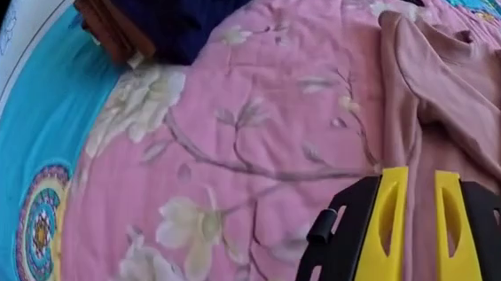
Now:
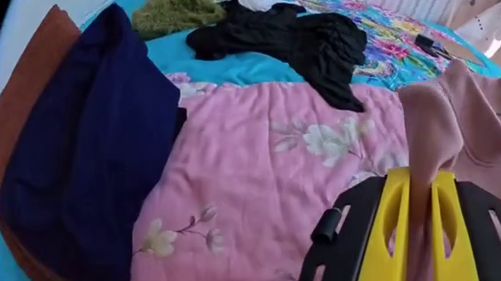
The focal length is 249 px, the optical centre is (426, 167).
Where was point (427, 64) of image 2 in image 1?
[489, 0]
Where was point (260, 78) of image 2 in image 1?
out of view
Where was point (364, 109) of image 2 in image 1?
[424, 5]
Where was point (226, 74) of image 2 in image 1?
out of view
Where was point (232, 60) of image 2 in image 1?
out of view
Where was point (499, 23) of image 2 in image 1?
out of view
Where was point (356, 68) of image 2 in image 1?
out of view
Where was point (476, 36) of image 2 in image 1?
out of view
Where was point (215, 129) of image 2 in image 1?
out of view
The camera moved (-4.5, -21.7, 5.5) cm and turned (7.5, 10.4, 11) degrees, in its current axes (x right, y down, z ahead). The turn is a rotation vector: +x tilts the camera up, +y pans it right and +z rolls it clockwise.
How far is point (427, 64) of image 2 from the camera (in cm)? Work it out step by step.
Same point in image 1: (489, 0)
Lens distortion: too large to triangulate
Estimated depth ≈ 109.1 cm
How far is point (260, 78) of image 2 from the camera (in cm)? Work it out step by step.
Same point in image 1: out of view, so can't triangulate
Estimated depth ≈ 54.6 cm
